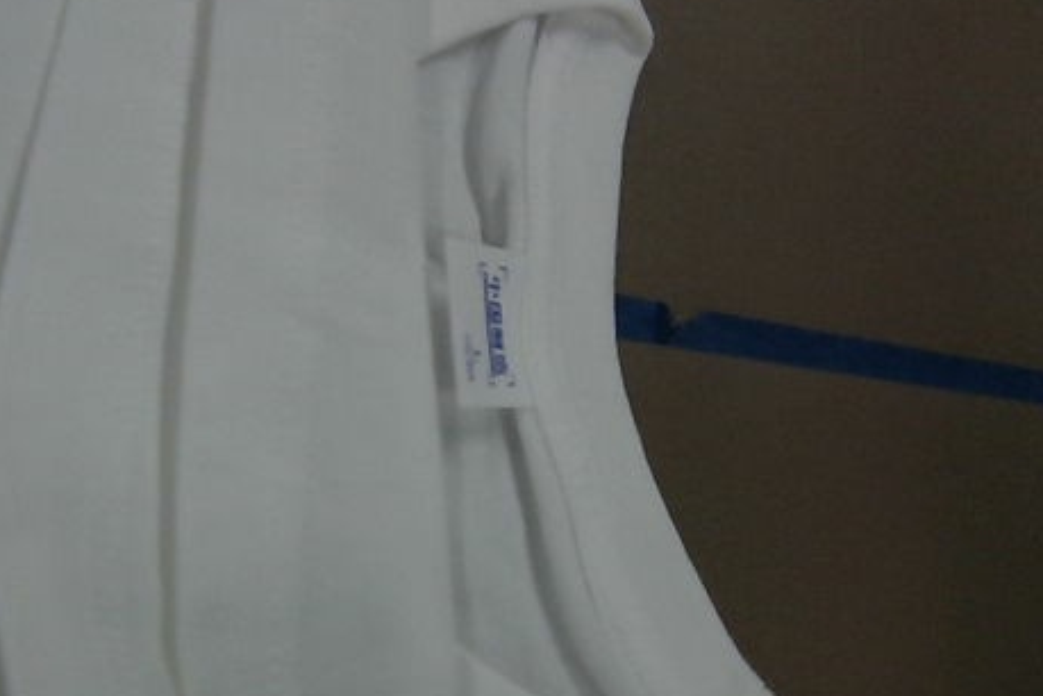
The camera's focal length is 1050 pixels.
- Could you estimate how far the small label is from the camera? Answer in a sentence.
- The small label sits about 203 mm away.
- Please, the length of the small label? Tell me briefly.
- 32 mm, roughly.
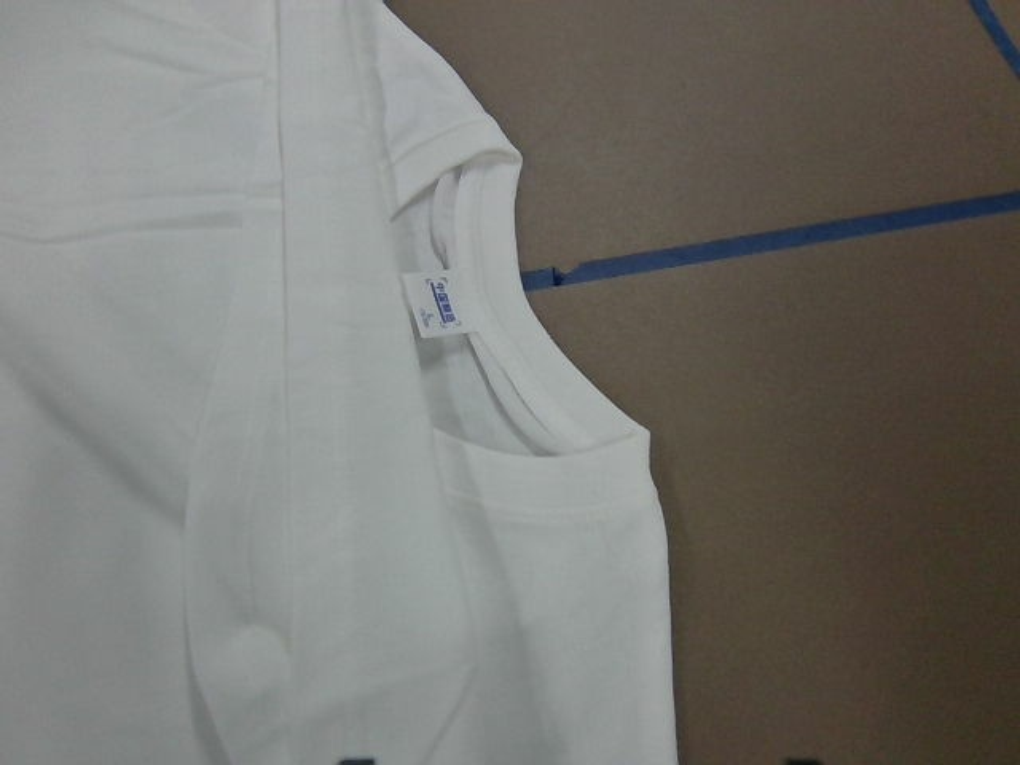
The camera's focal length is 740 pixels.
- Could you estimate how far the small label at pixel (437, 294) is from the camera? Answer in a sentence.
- The small label at pixel (437, 294) sits about 313 mm away.
